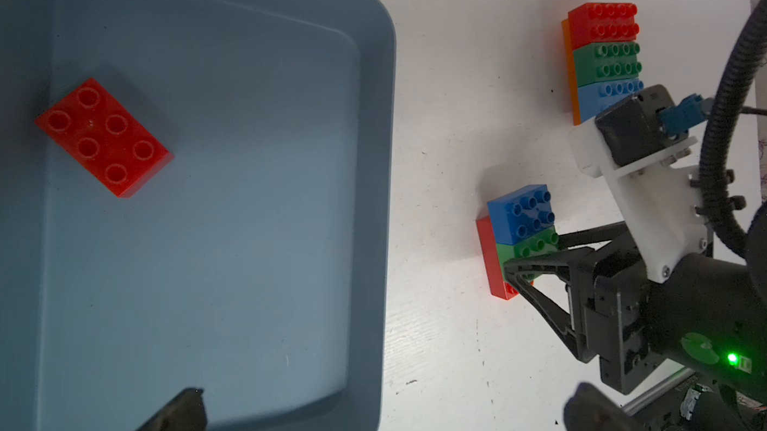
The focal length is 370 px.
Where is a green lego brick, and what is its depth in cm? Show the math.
Pixel: (604, 61)
Endpoints: (575, 66), (636, 56)
Size in the image = √((636 - 575)² + (66 - 56)²) = 62 px
Real size ≈ 5.8 cm
Depth = focal length × real size / size in the image = 370 × 5.8 / 62 = 34.6 cm
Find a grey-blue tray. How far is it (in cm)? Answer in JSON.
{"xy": [212, 283], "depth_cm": 22.2}
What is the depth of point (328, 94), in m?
0.252
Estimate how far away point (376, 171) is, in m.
0.242
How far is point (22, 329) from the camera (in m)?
0.174
